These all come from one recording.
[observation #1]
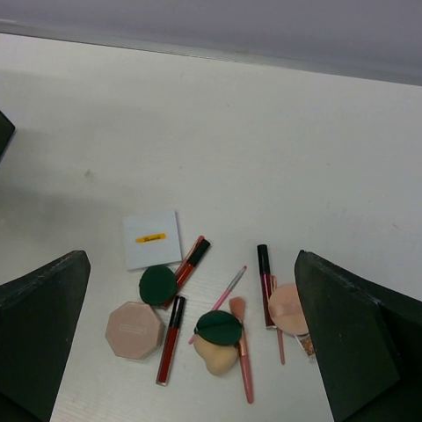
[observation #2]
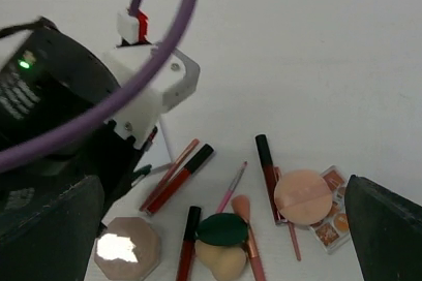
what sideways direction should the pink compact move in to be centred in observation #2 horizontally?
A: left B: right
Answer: A: left
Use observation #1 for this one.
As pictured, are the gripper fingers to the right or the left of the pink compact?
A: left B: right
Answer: B: right
